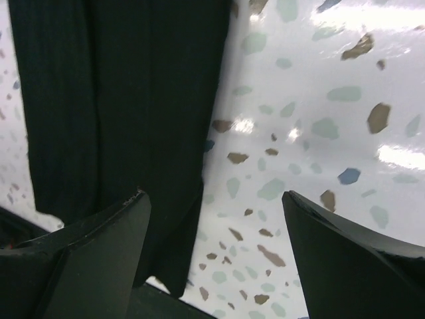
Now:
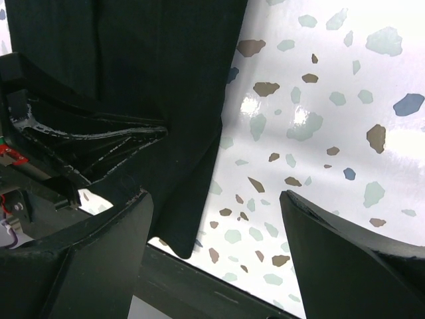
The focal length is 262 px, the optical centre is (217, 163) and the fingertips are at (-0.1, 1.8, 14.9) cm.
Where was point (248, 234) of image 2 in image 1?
[232, 275]
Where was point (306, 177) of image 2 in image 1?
[276, 229]
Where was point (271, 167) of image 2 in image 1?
[247, 220]
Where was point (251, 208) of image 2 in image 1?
[233, 253]
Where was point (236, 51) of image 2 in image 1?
[211, 126]
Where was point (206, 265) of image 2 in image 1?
[198, 302]
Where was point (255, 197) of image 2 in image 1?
[235, 245]
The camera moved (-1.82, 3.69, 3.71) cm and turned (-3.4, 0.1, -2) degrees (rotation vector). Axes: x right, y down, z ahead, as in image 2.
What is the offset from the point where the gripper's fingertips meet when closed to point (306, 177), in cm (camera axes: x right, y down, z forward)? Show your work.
Same point in image 1: (276, 229)
Lens distortion: small
Corrected for the turn = (276, 229) rotated by (3.4, -0.1, 2) degrees = (273, 215)
Parallax in y = 215 - 177 = 38 px
Pixels from centre = 215 - 163 = 52 px
Depth = (focal length * move down - pixels from centre * move ahead) / parallax = (262 * 3.69 - 52 * 3.71) / 38 = (966.78 - 192.92) / 38 = 773.86 / 38 = 20.4 cm
Right of the camera = (x - centre x) * depth / focal length = (306 - 217) * 20.4 / 262 = 6.9 cm
Down from the camera = (y - centre y) * depth / focal length = (177 - 163) * 20.4 / 262 = 1.1 cm
Offset = (right, down, depth) - fingertips = (6.9, 1.1, 20.4) - (-0.1, 1.8, 14.9) = (7.0, -0.7, 5.5) cm
Would closing now pinch that exact spot? no
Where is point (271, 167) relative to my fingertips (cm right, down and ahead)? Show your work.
Same point in image 1: (247, 220)
Lens distortion: small
Corrected for the turn = (247, 220) rotated by (3.4, -0.1, 2) degrees = (244, 205)
Parallax in y = 205 - 167 = 38 px
Pixels from centre = 205 - 163 = 42 px
Depth = (focal length * move down - pixels from centre * move ahead) / parallax = (262 * 3.69 - 42 * 3.71) / 38 = (966.78 - 155.82) / 38 = 810.96 / 38 = 21.3 cm
Right of the camera = (x - centre x) * depth / focal length = (271 - 217) * 21.3 / 262 = 4.4 cm
Down from the camera = (y - centre y) * depth / focal length = (167 - 163) * 21.3 / 262 = 0.3 cm
Offset = (right, down, depth) - fingertips = (4.4, 0.3, 21.3) - (-0.1, 1.8, 14.9) = (4.5, -1.5, 6.4) cm
Would closing now pinch that exact spot? no
